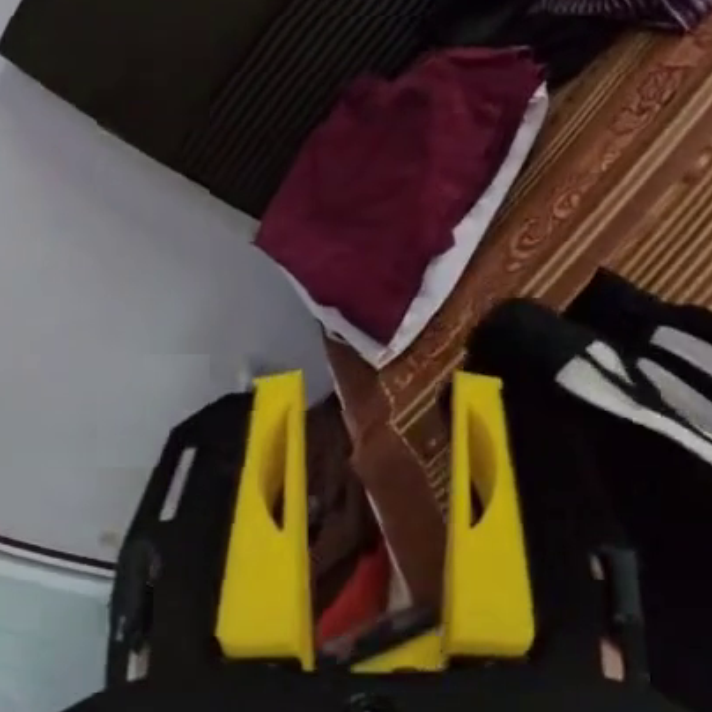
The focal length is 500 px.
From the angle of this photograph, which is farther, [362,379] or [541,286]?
[362,379]

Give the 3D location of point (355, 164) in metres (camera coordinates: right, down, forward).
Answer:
(-0.002, -0.255, 0.638)

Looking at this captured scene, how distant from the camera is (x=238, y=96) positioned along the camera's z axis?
2.646 ft

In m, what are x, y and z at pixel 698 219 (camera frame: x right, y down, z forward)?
(0.303, -0.116, 0.367)

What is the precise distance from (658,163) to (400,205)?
0.883 ft

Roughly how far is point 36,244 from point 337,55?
75.1 centimetres

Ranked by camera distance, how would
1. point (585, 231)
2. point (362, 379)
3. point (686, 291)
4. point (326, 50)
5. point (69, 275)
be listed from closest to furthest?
point (686, 291), point (585, 231), point (362, 379), point (326, 50), point (69, 275)

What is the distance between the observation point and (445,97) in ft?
1.673

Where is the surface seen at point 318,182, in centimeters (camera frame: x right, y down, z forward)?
(-5.8, -25.9, 71.7)

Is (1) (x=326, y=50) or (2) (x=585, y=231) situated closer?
(2) (x=585, y=231)

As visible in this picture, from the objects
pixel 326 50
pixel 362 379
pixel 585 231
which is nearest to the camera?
pixel 585 231

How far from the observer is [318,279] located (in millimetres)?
577

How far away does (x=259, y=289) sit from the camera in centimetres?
119.3

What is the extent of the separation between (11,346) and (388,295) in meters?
1.069

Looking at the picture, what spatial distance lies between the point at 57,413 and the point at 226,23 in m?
1.088

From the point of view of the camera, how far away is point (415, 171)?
0.509 m

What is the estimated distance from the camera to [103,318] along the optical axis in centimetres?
111.5

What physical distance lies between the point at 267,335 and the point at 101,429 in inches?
22.42

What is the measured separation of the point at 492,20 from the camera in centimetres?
63.2

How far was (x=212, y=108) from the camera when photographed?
80.9 centimetres

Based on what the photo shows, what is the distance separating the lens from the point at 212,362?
4.246 ft

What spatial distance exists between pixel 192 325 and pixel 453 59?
2.972ft

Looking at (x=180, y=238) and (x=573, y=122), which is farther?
(x=180, y=238)
